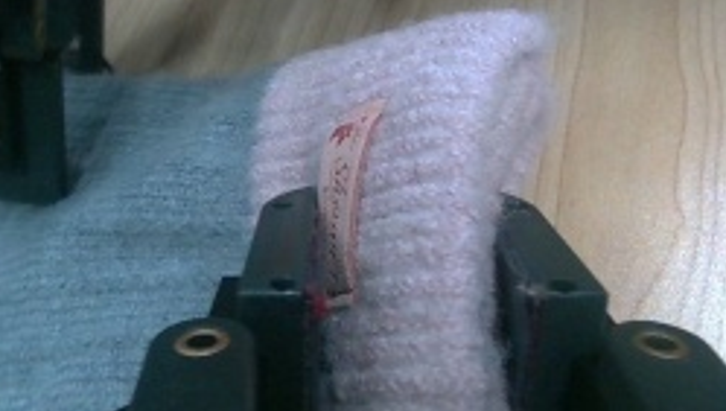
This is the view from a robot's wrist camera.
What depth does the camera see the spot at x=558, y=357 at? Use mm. 76 mm
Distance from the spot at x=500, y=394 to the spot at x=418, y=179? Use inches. 1.2 in
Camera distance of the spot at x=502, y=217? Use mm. 95 mm
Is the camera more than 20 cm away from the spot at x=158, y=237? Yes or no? no
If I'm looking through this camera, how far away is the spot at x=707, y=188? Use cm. 12.4 cm
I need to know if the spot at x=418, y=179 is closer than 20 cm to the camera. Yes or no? yes
